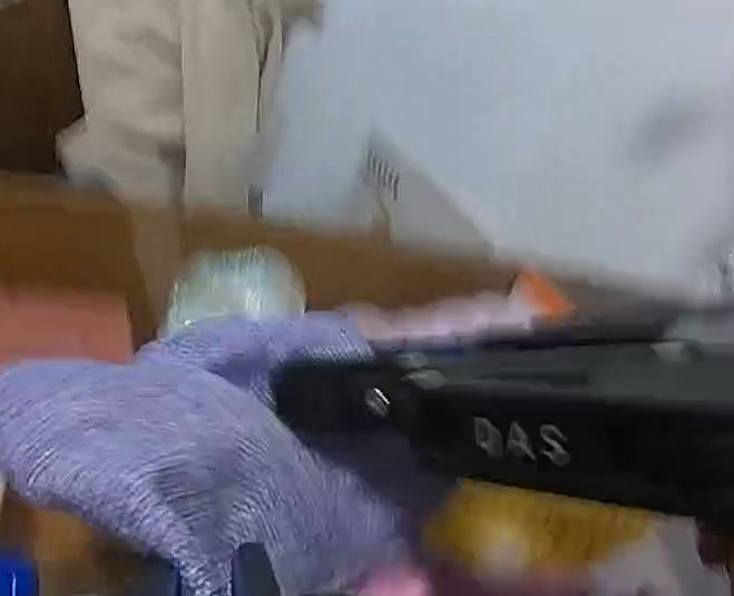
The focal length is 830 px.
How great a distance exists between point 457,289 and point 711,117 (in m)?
0.63

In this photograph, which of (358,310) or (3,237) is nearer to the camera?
(3,237)

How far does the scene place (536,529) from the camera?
0.844ft

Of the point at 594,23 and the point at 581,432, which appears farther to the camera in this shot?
the point at 594,23

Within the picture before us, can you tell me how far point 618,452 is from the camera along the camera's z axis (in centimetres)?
14.4

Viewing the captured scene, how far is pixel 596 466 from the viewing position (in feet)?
0.48

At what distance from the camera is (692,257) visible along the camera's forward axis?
0.89m

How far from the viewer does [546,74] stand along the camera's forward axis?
112.5 centimetres

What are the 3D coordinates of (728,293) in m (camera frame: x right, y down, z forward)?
(0.323, -0.008, 0.688)

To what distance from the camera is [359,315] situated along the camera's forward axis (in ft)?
1.23

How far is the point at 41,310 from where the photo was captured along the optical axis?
0.949 ft

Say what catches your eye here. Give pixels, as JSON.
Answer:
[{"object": "cloth", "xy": [147, 439]}]

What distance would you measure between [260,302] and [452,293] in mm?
115

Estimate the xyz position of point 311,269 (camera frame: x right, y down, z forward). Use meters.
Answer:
(-0.024, -0.013, 0.360)

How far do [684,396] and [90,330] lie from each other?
21.9 cm

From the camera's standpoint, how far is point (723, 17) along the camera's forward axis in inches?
33.71

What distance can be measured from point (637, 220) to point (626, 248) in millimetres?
38

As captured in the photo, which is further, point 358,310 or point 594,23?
point 594,23
